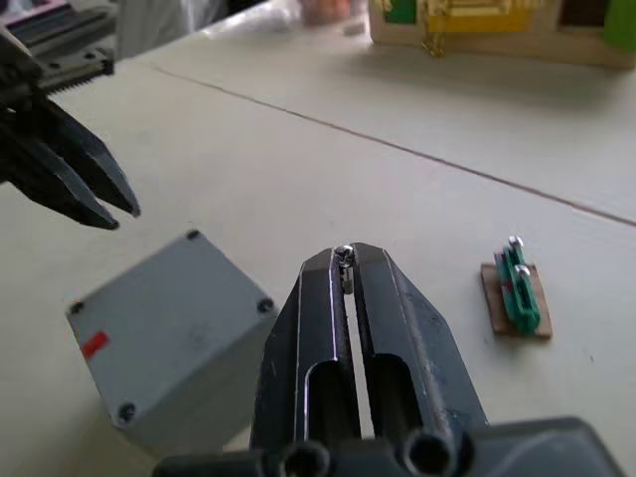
Looking at this photo, is the surface at <32, 76> farther from the camera than the surface at <288, 113>? True or false?
false
Tell me the distance between the surface at <219, 331> and the surface at <258, 409>. [inches]
3.5
What depth would a depth sensor at the camera report for the surface at <132, 380> in inches?
5.4
Please estimate how far the surface at <288, 113> lies from the surface at <565, 386>. [inches]
12.2
Depth comparison between the surface at <565, 386> and the surface at <258, 409>: which is farther?
surface at <565, 386>
